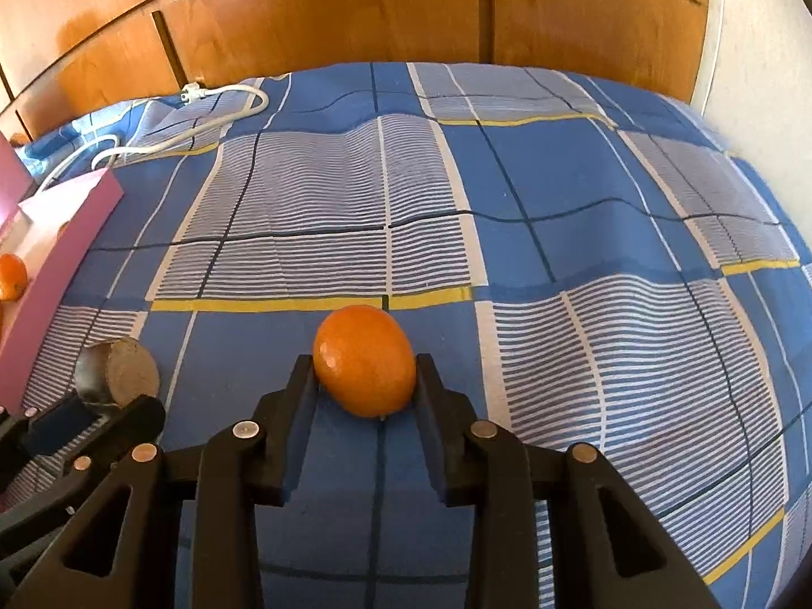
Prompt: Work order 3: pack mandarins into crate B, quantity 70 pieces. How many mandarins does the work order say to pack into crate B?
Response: The work order says to pack 70 pieces.

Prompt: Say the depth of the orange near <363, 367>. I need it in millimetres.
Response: 99

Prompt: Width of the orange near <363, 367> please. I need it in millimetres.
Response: 33

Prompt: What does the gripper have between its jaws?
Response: The gripper is holding a round orange fruit between its two black jaws.

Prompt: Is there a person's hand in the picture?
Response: No, there isn't.

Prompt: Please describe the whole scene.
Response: A black two-jaw gripper holds an orange fruit above a blue checked cloth with white stripes and yellow lines. At the left is a pink-sided box with orange items in it, and a pale cable with a plug lies near the back. Behind the cloth is a brown wooden panel, with a pale wall at the right.

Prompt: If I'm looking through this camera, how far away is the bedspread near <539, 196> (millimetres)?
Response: 174

